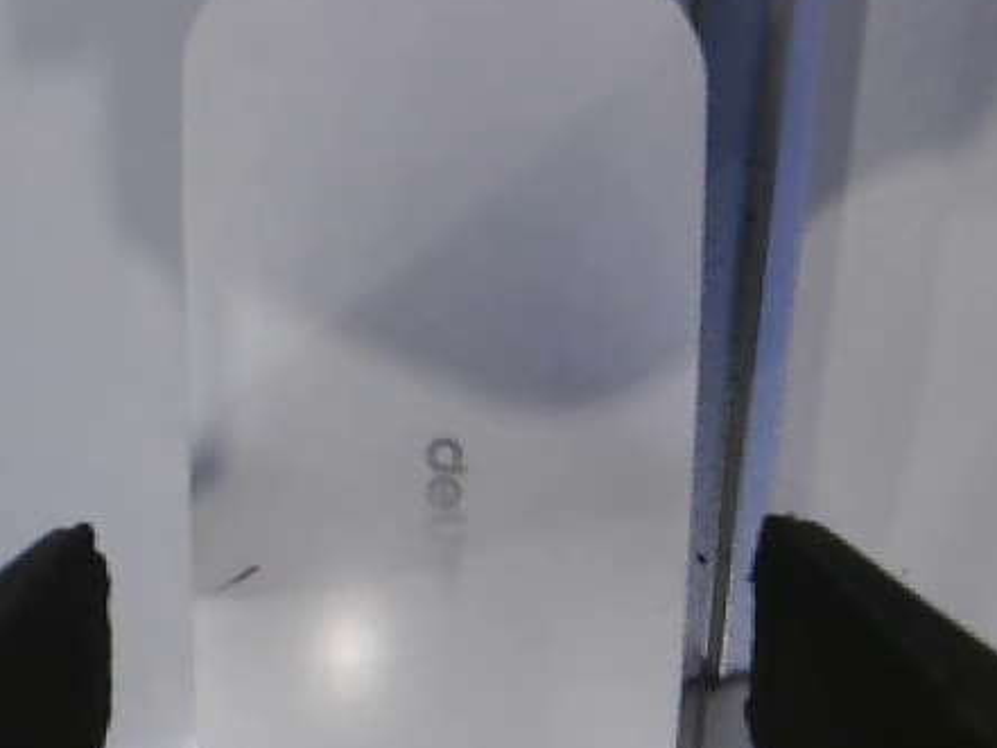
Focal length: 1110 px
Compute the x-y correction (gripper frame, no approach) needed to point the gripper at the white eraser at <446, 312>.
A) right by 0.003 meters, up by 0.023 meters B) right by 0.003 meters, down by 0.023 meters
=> A
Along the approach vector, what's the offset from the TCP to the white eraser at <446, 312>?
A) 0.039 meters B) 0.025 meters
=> B
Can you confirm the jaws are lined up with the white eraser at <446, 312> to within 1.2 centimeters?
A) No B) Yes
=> A
